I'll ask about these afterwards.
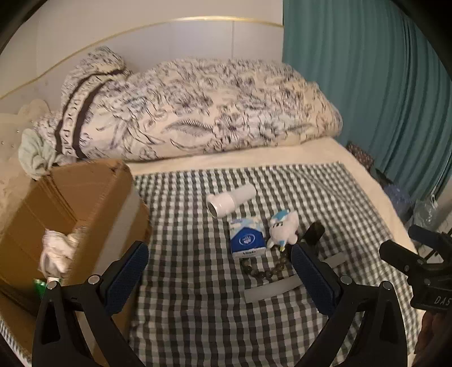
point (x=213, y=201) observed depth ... 12.3 in
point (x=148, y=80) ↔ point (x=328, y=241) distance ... 25.9 in
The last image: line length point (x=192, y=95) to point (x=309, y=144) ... 16.5 in
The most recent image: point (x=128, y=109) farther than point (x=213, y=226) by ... 3.3 in
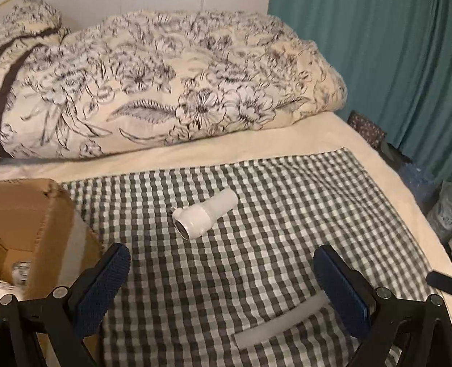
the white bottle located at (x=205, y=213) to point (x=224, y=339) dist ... 6.6 in
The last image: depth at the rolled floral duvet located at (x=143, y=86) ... 15.2 in
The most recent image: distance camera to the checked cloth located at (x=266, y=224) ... 13.3 in
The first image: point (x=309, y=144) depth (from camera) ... 21.2 in
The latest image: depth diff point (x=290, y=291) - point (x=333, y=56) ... -35.3 in
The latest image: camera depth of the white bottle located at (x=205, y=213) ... 11.9 in
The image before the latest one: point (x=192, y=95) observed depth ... 17.4 in
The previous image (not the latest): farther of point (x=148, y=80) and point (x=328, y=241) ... Point (x=148, y=80)
